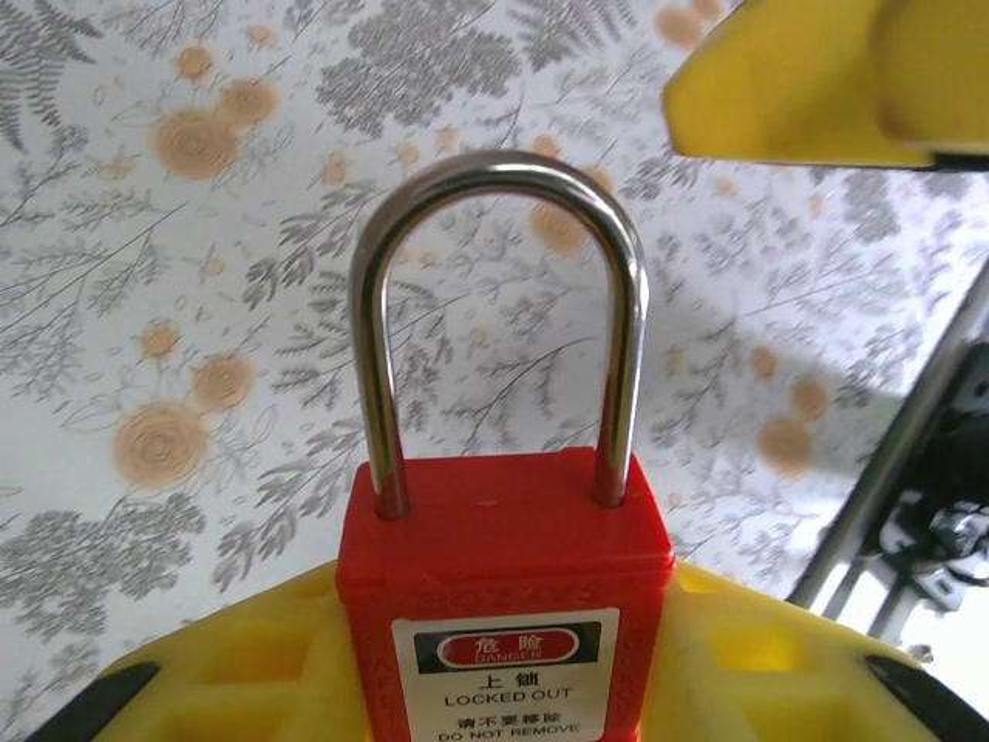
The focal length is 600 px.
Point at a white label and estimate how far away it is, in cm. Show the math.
Pixel: (506, 676)
Opposite edges: (402, 686), (610, 674)
Size in the image = √((610 - 402)² + (686 - 674)²) = 208 px
Physical size ≈ 2.6 cm
Distance = focal length · physical size / size in the image = 600 · 2.6 / 208 = 7.5 cm
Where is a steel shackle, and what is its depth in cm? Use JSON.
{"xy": [475, 173], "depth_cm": 6.0}
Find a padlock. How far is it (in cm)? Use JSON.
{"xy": [502, 580], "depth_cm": 6.6}
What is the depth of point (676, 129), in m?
0.13
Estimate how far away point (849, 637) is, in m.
0.07
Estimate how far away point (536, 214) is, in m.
0.39
